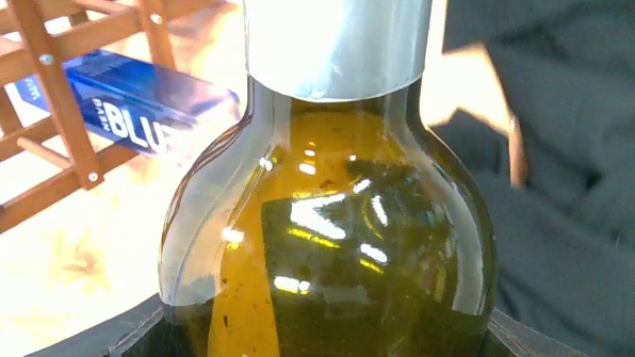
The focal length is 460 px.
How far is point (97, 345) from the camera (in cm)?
8.8
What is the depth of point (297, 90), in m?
0.07
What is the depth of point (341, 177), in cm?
7.6
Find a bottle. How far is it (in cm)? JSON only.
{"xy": [329, 273], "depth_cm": 7.6}
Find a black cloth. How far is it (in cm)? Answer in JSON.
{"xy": [631, 52], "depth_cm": 30.1}
